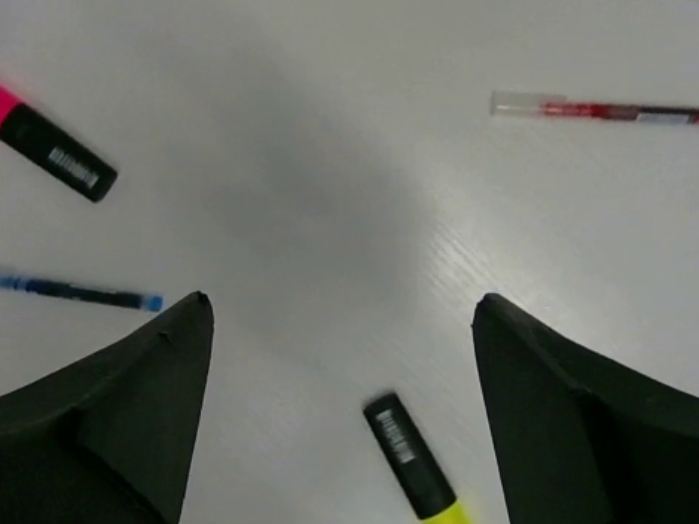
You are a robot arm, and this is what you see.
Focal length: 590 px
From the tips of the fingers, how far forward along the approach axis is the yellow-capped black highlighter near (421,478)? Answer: 30 mm
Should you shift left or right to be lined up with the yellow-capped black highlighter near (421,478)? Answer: right
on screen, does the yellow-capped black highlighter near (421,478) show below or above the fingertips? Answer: below
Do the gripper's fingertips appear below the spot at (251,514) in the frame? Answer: no
